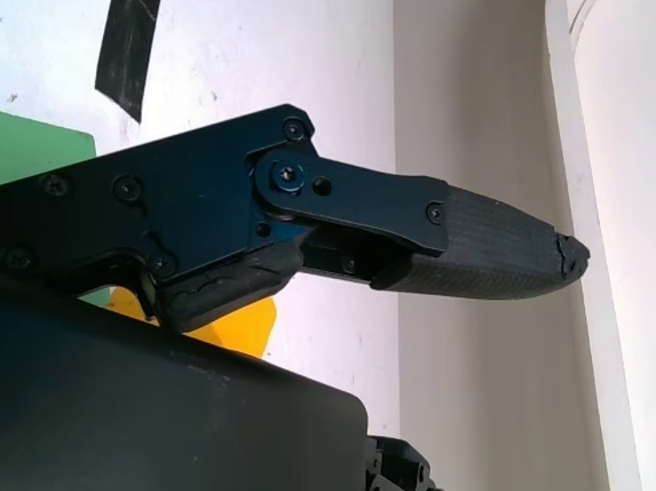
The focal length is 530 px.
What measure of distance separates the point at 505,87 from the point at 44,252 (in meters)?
1.22

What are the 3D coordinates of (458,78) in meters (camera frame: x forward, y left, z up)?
(1.193, -0.293, 0.374)

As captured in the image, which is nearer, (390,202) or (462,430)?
(390,202)

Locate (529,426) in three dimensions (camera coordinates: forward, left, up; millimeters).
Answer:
(853, -333, -299)

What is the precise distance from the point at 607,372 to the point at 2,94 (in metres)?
0.79

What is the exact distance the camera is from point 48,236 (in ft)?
0.24

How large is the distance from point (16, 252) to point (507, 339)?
3.030 ft

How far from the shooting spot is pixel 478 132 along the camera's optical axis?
1131 millimetres

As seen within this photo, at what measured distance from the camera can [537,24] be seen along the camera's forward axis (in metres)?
1.19

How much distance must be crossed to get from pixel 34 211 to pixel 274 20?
391mm

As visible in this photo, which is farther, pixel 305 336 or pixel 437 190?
pixel 305 336

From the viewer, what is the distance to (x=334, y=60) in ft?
1.92

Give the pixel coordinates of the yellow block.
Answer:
(238, 328)

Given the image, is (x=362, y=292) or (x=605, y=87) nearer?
(x=362, y=292)

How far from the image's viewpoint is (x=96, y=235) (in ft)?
0.25

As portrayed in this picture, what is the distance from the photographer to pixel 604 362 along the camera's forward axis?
73.9cm

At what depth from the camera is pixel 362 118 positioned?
0.69 m

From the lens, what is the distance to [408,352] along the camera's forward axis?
92.0cm
